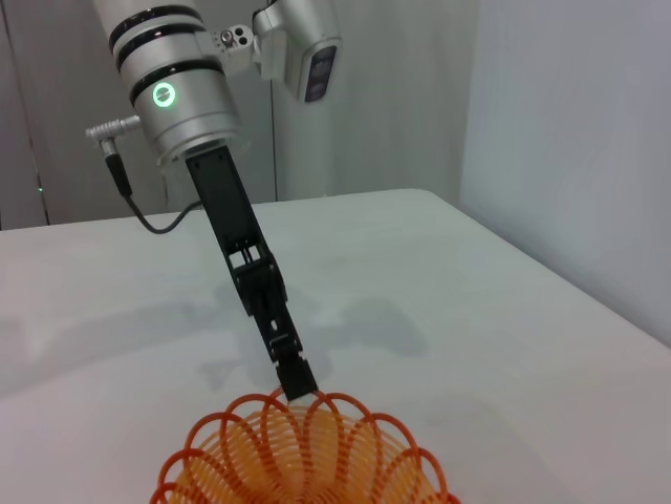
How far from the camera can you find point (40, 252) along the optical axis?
2.145ft

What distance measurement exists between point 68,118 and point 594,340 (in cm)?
148.2

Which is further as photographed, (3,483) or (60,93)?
(60,93)

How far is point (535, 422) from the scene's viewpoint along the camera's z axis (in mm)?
442

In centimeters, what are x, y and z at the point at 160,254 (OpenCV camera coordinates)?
(-18.9, 0.1, 66.2)

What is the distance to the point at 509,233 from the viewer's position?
2.495 ft

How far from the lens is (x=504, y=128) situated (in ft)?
2.468

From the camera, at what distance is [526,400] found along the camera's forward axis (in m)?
0.464

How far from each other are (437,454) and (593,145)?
35.7cm

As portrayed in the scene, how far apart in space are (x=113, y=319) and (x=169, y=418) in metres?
0.146

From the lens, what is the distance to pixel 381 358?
50.5cm

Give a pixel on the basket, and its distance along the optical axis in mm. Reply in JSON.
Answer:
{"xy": [304, 452], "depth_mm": 340}

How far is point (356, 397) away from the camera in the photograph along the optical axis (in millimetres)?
458

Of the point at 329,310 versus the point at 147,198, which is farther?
the point at 147,198

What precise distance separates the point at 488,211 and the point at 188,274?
0.388 meters

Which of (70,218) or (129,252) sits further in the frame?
(70,218)

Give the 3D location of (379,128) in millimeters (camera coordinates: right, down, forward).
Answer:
(75, -260, 1321)

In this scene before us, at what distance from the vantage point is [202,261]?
0.650 metres
